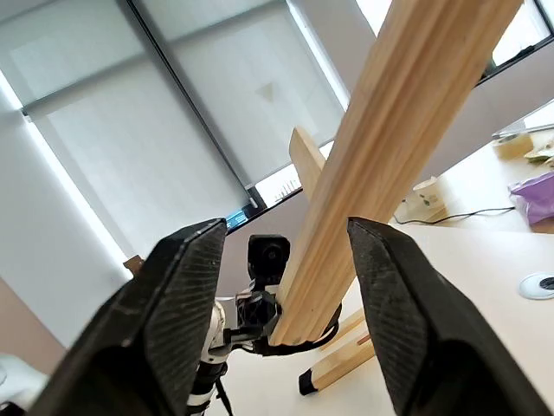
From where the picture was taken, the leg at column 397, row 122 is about 10.4 cm away.
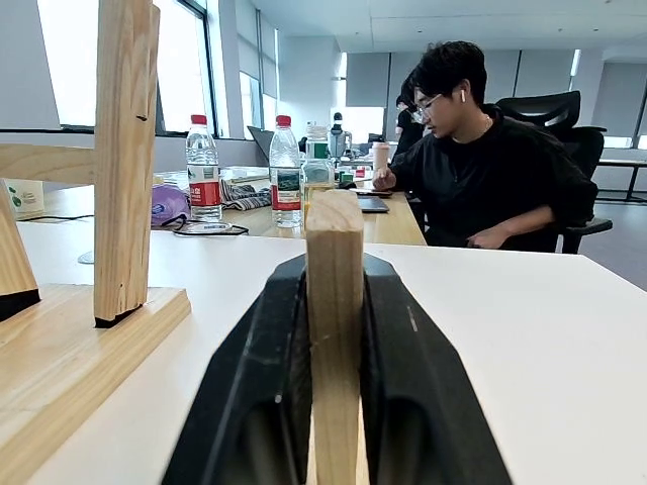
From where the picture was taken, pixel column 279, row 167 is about 68.2 cm away.
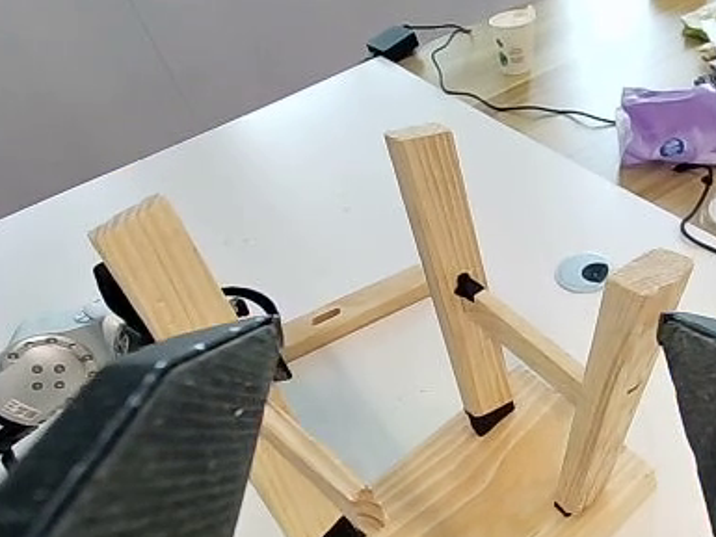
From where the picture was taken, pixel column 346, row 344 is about 58.0 cm away.
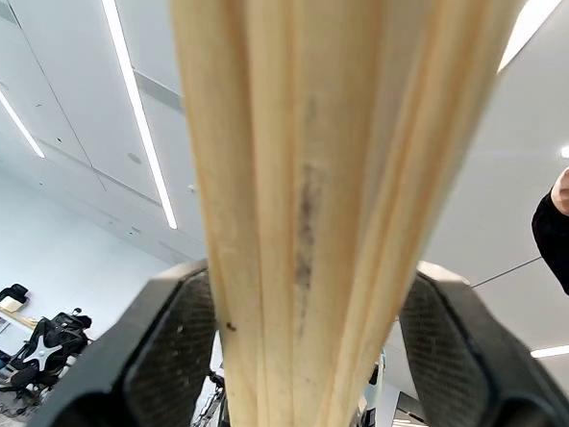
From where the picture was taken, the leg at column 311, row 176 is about 5.5 cm away.
